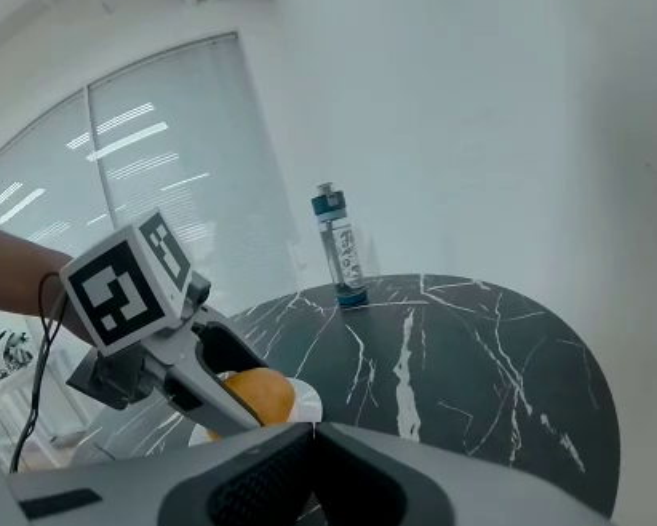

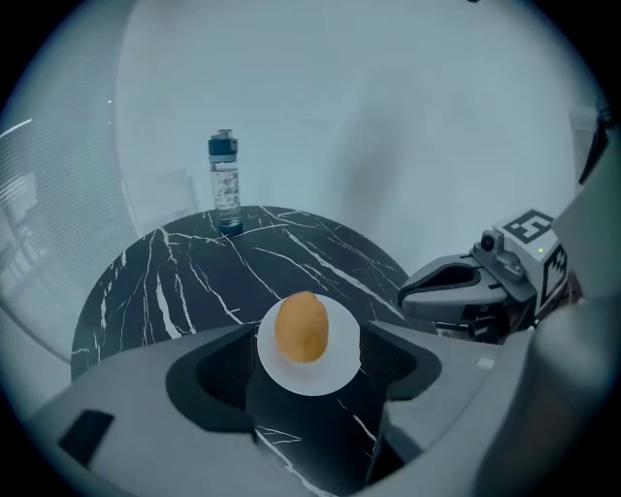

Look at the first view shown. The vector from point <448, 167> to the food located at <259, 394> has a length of 63.2 centimeters.
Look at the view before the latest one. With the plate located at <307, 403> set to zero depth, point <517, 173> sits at 15.7 centimeters.
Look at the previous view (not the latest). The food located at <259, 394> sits 18.6 centimeters from the camera.
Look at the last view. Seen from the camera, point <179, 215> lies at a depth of 71.7 centimeters.
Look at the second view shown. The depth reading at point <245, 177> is 62.8 centimeters.
